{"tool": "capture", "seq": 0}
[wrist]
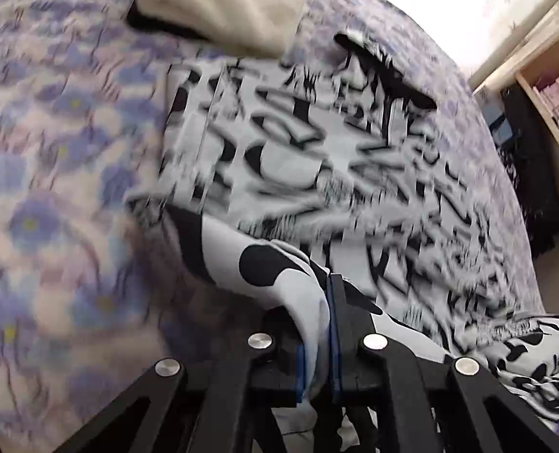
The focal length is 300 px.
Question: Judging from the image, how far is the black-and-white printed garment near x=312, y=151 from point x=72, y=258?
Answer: 277 millimetres

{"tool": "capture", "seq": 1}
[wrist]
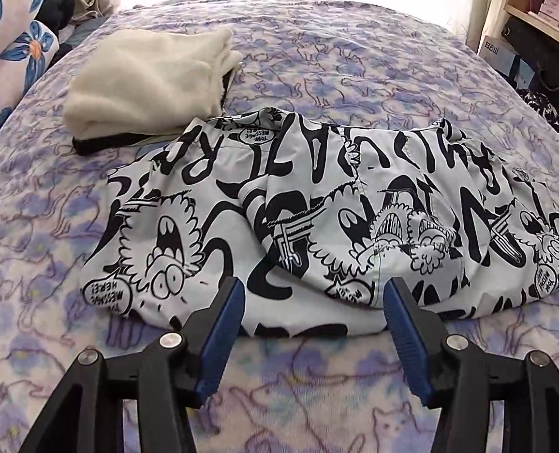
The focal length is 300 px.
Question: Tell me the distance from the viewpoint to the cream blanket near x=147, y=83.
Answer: 388 millimetres

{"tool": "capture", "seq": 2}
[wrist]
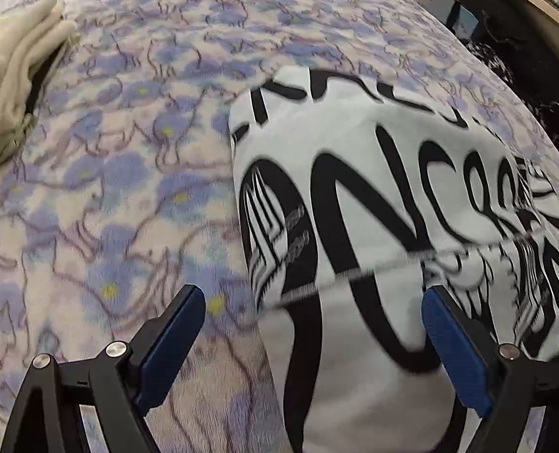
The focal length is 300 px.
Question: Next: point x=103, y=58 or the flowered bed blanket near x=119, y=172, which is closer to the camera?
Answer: the flowered bed blanket near x=119, y=172

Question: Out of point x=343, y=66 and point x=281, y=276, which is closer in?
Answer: point x=281, y=276

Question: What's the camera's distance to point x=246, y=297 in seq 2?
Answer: 199 millimetres

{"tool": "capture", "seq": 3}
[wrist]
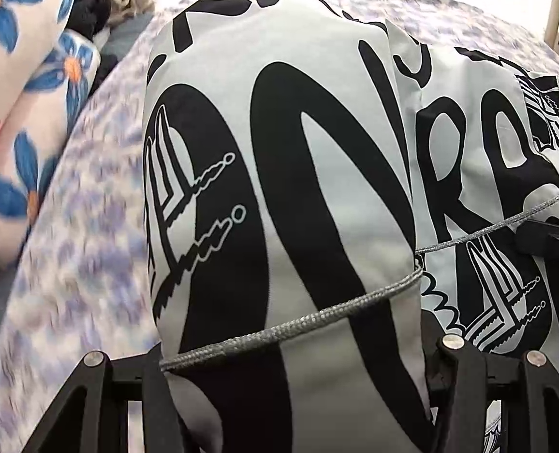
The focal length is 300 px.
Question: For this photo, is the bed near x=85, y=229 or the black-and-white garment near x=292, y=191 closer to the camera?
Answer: the black-and-white garment

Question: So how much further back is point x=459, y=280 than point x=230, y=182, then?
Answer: 61 millimetres

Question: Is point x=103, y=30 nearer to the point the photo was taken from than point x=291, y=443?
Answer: no

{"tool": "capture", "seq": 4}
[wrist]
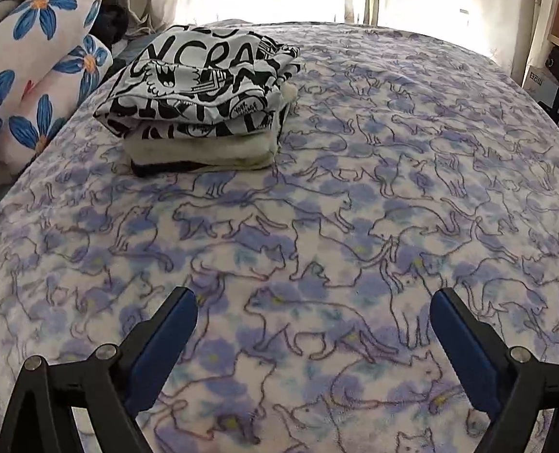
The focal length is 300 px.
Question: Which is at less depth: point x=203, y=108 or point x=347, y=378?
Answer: point x=347, y=378

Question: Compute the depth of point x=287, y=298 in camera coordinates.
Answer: 318 millimetres

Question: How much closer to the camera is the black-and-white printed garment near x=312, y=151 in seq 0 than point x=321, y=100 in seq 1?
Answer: 149 millimetres

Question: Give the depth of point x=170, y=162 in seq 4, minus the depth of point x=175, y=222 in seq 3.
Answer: 382 millimetres

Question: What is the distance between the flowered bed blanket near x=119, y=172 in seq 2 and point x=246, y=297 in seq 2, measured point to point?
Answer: 146 millimetres

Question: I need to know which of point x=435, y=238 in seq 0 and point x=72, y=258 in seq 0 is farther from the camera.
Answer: point x=435, y=238 in seq 0

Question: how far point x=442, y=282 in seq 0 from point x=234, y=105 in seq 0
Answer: 341 millimetres

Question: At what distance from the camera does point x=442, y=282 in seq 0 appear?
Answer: 355 millimetres

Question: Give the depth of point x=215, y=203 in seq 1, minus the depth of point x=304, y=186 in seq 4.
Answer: -107 millimetres

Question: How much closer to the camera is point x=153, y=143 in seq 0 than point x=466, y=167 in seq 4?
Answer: 179 millimetres

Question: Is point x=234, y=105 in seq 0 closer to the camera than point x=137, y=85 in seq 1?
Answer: yes

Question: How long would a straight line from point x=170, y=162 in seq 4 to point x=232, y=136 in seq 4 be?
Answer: 111 millimetres

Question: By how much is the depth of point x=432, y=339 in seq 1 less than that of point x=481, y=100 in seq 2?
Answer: 305 millimetres

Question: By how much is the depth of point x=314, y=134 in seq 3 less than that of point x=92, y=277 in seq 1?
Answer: 166 millimetres

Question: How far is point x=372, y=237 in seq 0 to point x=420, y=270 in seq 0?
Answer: 88 millimetres

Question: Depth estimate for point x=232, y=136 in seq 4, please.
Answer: 444 millimetres

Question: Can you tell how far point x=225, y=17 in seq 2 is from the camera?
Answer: 373 millimetres

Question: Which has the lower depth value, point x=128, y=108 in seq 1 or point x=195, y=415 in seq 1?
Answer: point x=195, y=415 in seq 1

